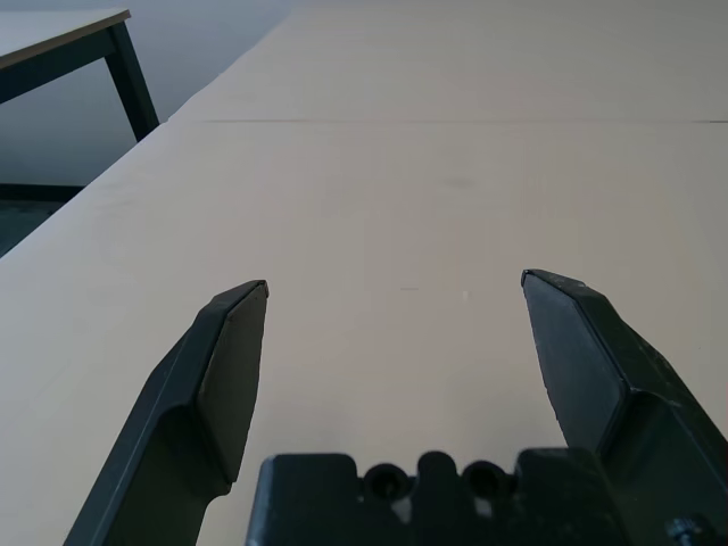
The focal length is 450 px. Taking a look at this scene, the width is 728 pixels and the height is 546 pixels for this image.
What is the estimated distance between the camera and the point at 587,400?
88 millimetres

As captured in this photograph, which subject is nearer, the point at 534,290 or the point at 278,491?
the point at 278,491

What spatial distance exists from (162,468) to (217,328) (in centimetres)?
2.8

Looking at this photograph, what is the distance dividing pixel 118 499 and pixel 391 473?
38 mm

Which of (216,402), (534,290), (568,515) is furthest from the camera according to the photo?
(534,290)

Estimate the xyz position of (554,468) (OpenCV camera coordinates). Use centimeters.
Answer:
(2.6, 2.6, 6.0)

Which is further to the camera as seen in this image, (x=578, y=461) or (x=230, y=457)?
(x=230, y=457)

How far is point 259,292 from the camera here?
0.12m

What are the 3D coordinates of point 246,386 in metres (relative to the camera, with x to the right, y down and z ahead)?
(-0.027, 0.025, 0.102)

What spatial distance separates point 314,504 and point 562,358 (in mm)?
66

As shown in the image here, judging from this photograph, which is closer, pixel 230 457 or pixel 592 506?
pixel 592 506

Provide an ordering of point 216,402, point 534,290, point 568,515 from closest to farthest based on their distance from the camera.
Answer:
point 568,515, point 216,402, point 534,290

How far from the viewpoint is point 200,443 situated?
81 millimetres

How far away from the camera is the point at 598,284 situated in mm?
217

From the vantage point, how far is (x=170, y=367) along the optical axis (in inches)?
3.27

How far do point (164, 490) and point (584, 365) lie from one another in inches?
3.16

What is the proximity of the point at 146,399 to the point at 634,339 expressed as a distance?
3.51 inches

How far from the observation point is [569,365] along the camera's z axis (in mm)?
96

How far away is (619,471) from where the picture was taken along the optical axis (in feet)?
0.27

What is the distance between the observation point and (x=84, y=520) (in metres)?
0.06

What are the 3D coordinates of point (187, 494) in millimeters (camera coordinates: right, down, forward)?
(-32, 39, 80)

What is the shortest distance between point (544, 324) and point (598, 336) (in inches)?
0.91

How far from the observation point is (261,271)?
231 millimetres
